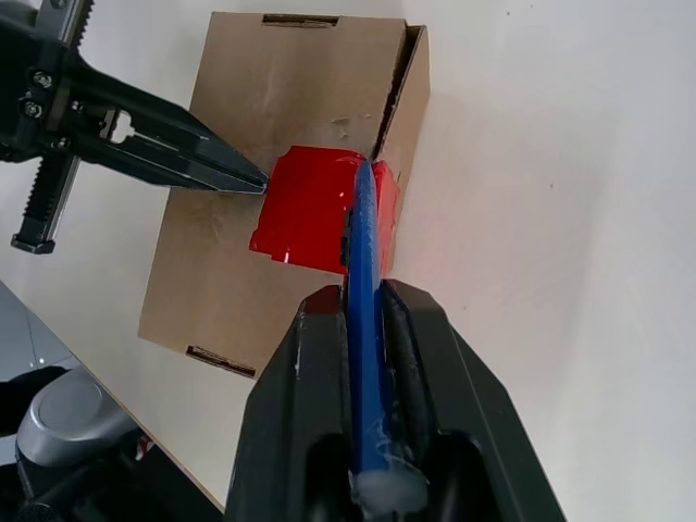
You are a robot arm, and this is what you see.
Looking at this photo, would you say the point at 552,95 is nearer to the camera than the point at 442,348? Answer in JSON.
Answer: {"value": false}
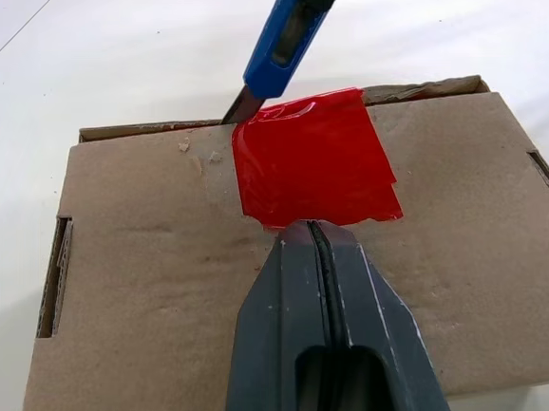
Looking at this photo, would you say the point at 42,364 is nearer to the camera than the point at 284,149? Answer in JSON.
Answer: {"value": true}
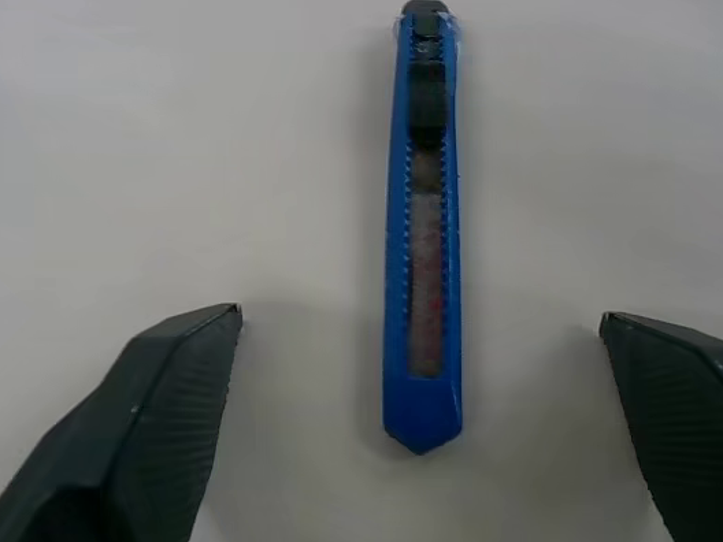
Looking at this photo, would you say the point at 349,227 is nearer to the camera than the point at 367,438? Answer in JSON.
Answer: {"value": false}
